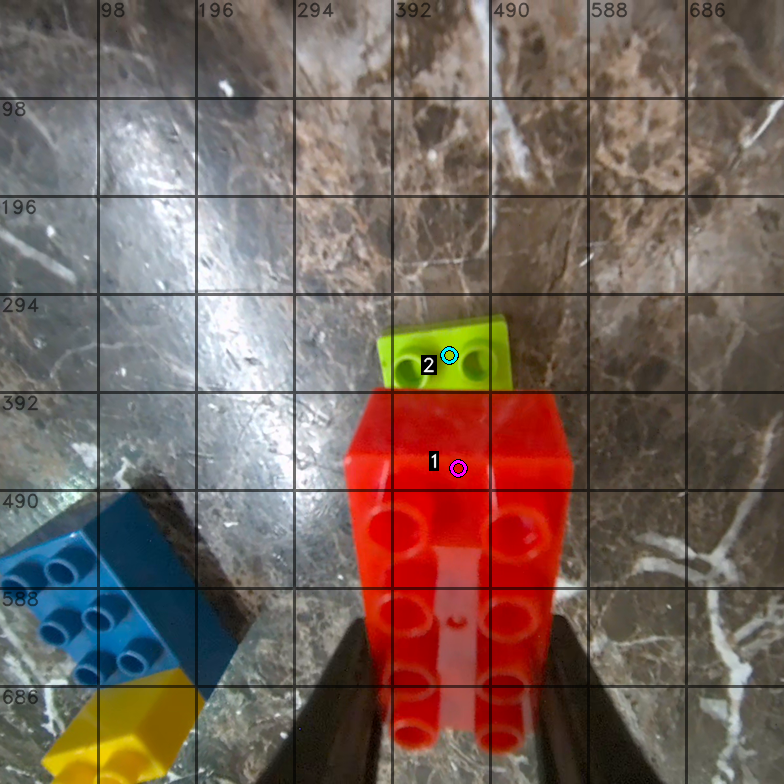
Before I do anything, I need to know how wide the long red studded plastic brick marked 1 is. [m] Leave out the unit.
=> 0.032
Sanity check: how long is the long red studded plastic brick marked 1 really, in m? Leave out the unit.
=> 0.064
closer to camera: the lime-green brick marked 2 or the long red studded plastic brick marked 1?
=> long red studded plastic brick
